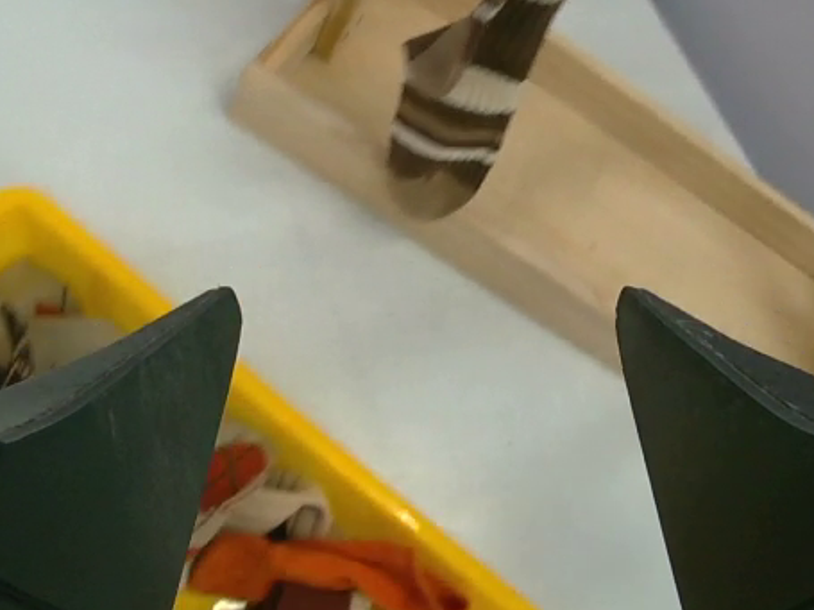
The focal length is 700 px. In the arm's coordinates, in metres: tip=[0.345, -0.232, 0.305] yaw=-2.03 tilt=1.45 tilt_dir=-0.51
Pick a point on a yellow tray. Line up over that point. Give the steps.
Yellow tray: pixel (18, 224)
Spot straight below the gripper: (233, 496)
Gap right in the image ≈ -0.126 m
Gap up in the image ≈ 0.122 m
Image right, in the arm's axes = (cos(yaw), sin(yaw)) = (cos(-2.03), sin(-2.03)) = (-0.443, -0.896)
Image up, in the arm's axes = (-sin(yaw), cos(yaw)) = (0.896, -0.443)
Move = gap right * image right + gap up * image up = -0.126 * (-0.443, -0.896) + 0.122 * (0.896, -0.443) = (0.165, 0.059) m
Target = tip + move = (0.345, -0.232) + (0.165, 0.059) = (0.510, -0.173) m
Distance to move = sqrt(0.165^2 + 0.059^2) = 0.175 m
Lined up before the move (within 0.02 m)? 0.175 >= 0.02, so no
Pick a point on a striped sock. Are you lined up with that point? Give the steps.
Striped sock: pixel (467, 68)
Spot straight below the gripper: (233, 496)
Gap right in the image ≈ 0.073 m
Gap up in the image ≈ 0.201 m
Image right, in the arm's axes = (cos(yaw), sin(yaw)) = (cos(-2.03), sin(-2.03)) = (-0.443, -0.896)
Image up, in the arm's axes = (-sin(yaw), cos(yaw)) = (0.896, -0.443)
Move = gap right * image right + gap up * image up = 0.073 * (-0.443, -0.896) + 0.201 * (0.896, -0.443) = (0.148, -0.154) m
Target = tip + move = (0.345, -0.232) + (0.148, -0.154) = (0.493, -0.386) m
Distance to move = sqrt(0.148^2 + (-0.154)^2) = 0.214 m
Lined up (within 0.02 m)? 0.214 >= 0.02, so no
